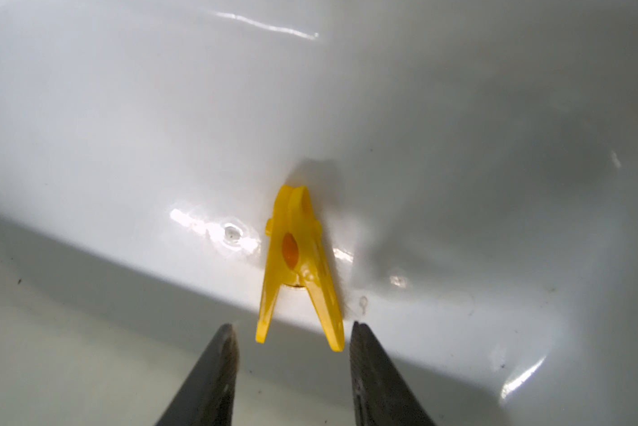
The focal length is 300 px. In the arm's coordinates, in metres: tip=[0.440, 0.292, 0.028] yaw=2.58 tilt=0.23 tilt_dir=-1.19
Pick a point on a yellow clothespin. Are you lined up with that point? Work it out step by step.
Yellow clothespin: at (297, 266)
Where the gripper would land: (298, 296)
Error right in the image: about 0.001 m
Error up in the image: about 0.021 m
Image right, in the arm's axes = (cos(yaw), sin(yaw)) = (cos(2.58), sin(2.58)) = (-0.846, 0.533)
Image up, in the arm's axes = (-sin(yaw), cos(yaw)) = (-0.533, -0.846)
Move = error right * image right + error up * image up = 0.001 * (-0.846, 0.533) + 0.021 * (-0.533, -0.846) = (-0.012, -0.017) m
New position = tip + move = (0.440, 0.292) + (-0.012, -0.017) = (0.428, 0.275) m
Length of the move = sqrt((-0.012)^2 + (-0.017)^2) = 0.021 m
Lined up (within 0.02 m)? 0.021 >= 0.02, so no
